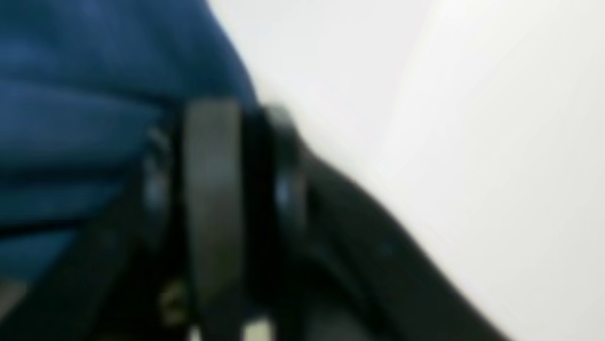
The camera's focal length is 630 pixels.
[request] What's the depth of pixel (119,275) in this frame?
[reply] 7.6 cm.
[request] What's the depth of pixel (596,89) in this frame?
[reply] 25.6 cm.
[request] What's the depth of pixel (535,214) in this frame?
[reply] 24.8 cm.
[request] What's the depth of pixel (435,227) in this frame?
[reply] 22.8 cm.
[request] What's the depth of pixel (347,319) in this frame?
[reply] 8.0 cm.
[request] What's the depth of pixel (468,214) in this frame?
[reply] 23.4 cm.
